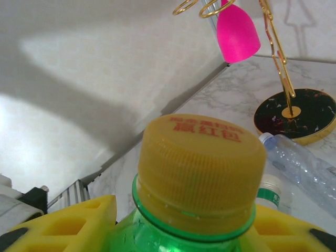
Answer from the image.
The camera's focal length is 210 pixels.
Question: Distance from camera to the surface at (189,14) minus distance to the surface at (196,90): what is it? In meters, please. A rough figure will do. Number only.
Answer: -0.13

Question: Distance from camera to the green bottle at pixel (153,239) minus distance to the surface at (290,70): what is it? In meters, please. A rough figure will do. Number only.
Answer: -0.49

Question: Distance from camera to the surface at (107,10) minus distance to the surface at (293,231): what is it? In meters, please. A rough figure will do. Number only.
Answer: 0.50

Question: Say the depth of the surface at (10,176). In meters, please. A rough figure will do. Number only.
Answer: 0.61

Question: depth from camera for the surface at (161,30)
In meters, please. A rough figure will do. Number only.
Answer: 0.66

